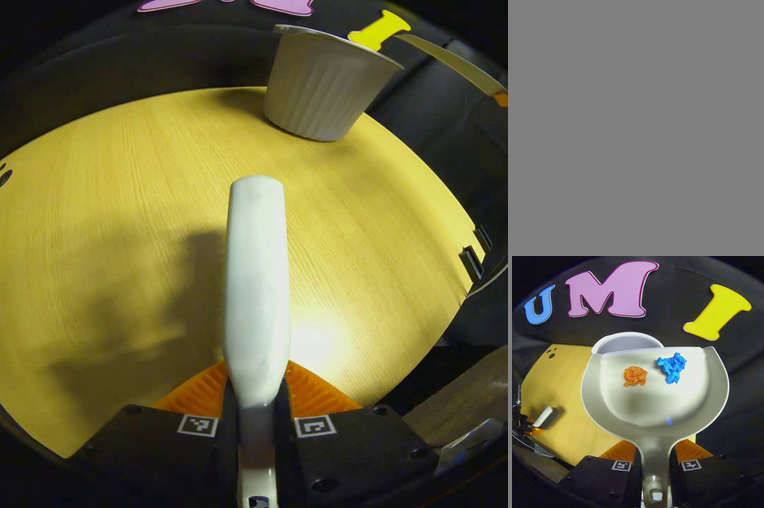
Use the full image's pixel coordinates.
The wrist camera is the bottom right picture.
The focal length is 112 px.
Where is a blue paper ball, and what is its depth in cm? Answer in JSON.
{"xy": [672, 367], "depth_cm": 16.9}
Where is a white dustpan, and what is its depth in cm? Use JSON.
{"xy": [653, 406], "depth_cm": 16.3}
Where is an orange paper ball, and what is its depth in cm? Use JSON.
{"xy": [635, 376], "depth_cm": 17.5}
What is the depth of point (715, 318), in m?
0.202
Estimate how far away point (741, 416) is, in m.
0.385
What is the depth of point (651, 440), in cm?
11.5
